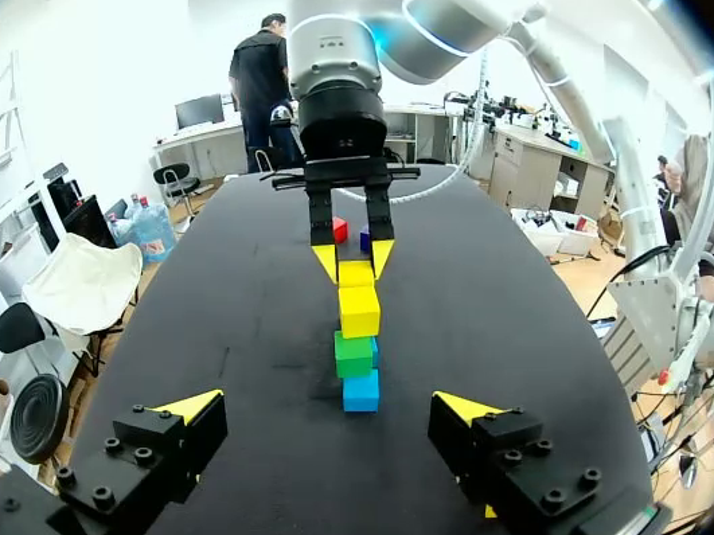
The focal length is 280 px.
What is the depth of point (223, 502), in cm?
18.3
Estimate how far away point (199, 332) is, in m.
0.331
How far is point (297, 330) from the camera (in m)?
0.327
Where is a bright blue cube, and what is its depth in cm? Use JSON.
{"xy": [359, 390], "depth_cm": 23.0}
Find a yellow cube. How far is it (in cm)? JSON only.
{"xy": [359, 303], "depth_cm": 22.7}
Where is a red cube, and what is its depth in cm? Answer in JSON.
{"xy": [342, 229], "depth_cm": 44.1}
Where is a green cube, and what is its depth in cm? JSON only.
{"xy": [354, 354], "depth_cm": 22.4}
